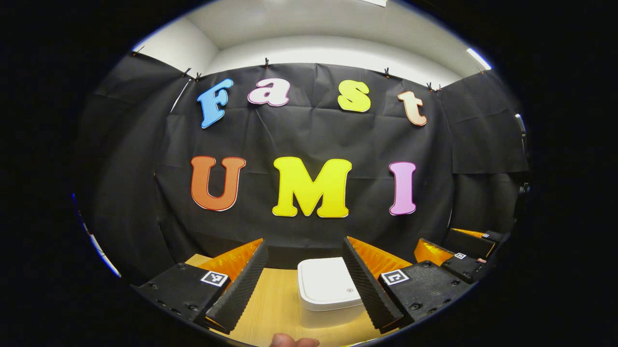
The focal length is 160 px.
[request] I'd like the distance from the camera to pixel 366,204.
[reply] Somewhere near 0.654 m.
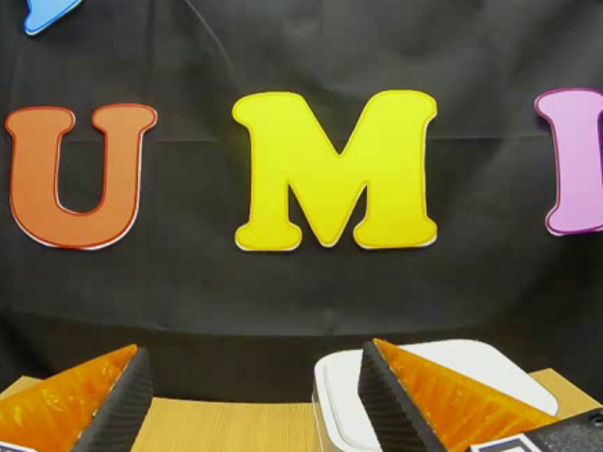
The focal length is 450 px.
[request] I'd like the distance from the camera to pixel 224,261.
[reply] Somewhere near 0.682 m.
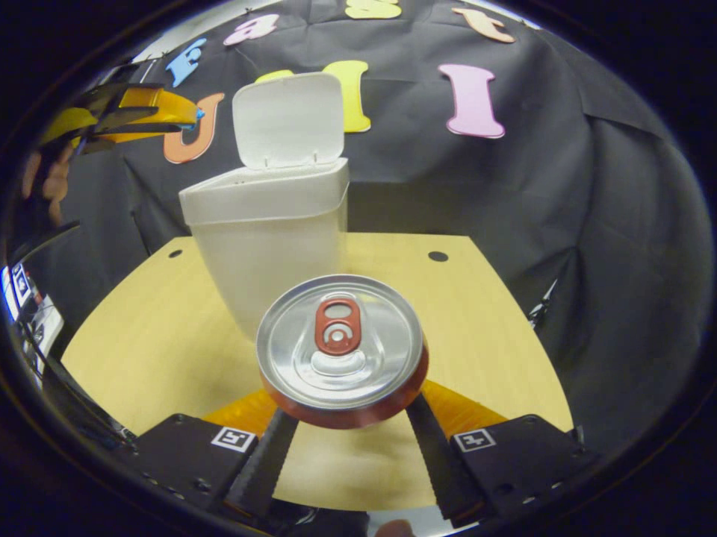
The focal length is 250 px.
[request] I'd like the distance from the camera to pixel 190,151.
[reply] Somewhere near 0.589 m.
